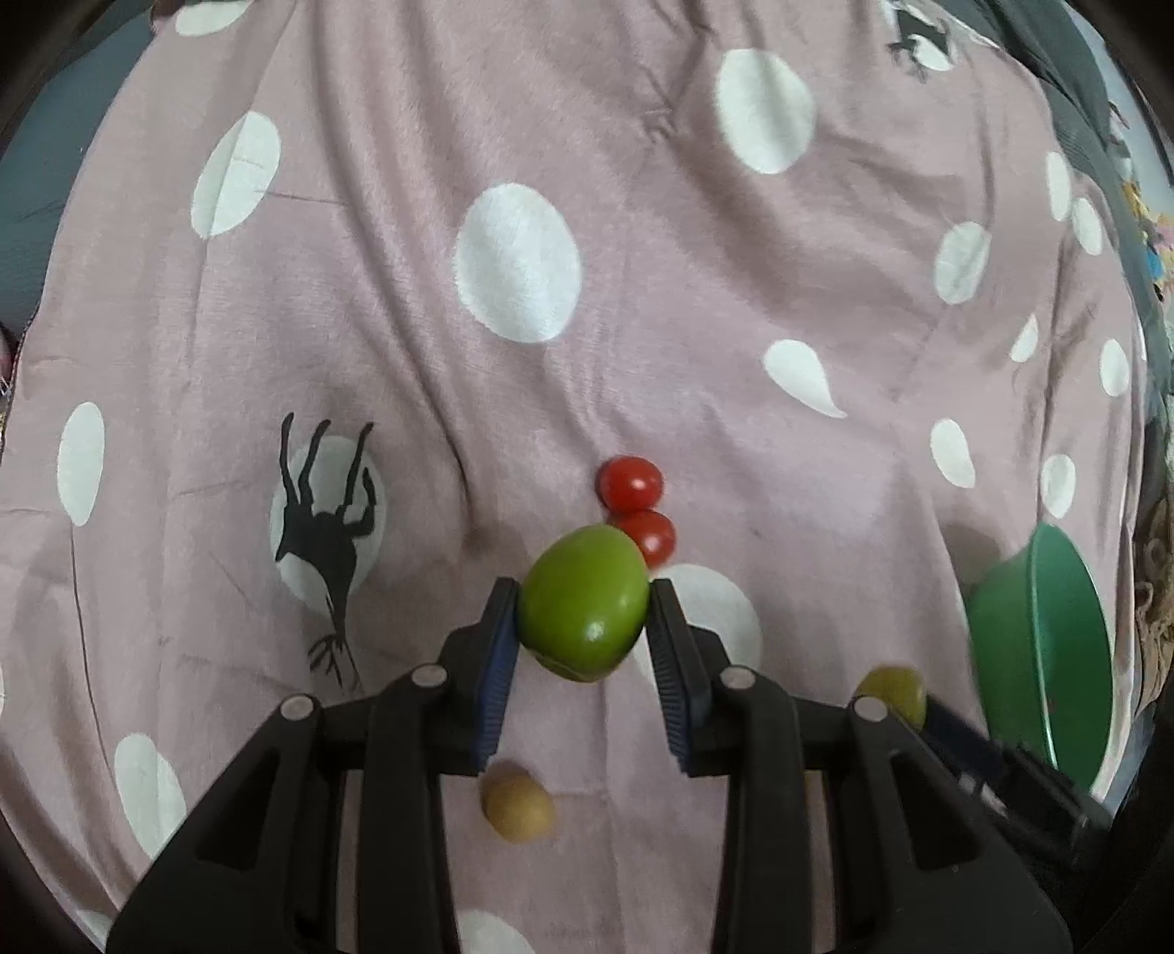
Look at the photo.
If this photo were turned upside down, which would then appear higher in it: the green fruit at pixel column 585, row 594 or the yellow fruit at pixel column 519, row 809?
the yellow fruit

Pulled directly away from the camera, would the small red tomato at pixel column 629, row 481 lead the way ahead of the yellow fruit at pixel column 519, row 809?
yes

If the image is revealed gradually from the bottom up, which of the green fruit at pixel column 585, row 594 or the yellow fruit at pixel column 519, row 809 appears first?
the yellow fruit

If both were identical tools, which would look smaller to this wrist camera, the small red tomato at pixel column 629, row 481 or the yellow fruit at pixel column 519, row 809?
the small red tomato

